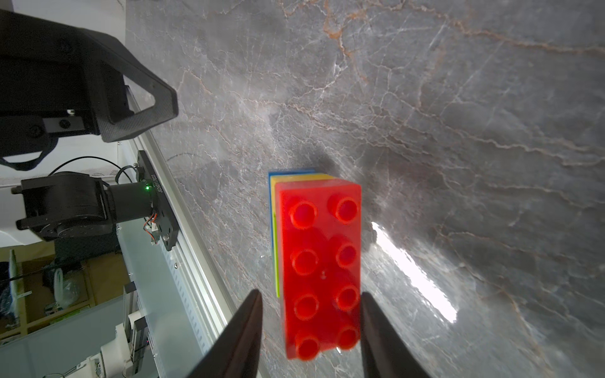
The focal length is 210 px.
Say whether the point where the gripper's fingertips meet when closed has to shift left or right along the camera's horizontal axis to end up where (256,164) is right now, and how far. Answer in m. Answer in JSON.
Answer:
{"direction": "left", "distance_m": 0.050}

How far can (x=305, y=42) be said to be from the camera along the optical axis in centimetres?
14.8

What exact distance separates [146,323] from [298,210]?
878mm

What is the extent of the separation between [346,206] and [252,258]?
6.92 inches

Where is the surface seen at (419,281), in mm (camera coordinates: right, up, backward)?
(63, -52, -120)

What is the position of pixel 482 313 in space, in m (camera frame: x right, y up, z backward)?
(0.084, -0.059, -0.103)

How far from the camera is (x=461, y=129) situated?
0.326 ft

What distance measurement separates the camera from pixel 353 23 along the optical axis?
12.5 cm

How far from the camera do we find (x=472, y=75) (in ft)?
0.309

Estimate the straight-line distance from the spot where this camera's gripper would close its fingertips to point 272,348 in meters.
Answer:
0.180

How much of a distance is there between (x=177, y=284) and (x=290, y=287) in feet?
1.369

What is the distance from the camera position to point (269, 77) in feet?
0.574

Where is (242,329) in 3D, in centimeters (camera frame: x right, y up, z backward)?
(-2.3, -4.9, -7.6)

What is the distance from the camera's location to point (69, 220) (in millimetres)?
299

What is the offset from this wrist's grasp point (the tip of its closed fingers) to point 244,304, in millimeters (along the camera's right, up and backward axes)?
(-27, 4, 8)

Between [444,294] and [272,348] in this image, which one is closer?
[444,294]

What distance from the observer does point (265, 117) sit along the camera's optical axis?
185mm

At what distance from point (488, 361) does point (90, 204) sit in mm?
468

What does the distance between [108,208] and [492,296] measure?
0.475 metres

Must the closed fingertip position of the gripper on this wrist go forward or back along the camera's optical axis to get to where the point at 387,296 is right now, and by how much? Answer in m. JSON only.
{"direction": "forward", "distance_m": 0.039}

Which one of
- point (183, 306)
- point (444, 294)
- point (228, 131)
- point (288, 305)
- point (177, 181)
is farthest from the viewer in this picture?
point (183, 306)

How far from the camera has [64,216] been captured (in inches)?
11.56

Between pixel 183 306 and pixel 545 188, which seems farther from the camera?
pixel 183 306

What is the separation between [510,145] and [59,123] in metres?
0.266

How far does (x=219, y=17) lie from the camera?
0.686ft

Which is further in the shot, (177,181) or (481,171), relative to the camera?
(177,181)

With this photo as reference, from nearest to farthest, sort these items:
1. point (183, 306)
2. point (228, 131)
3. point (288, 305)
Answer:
point (288, 305)
point (228, 131)
point (183, 306)
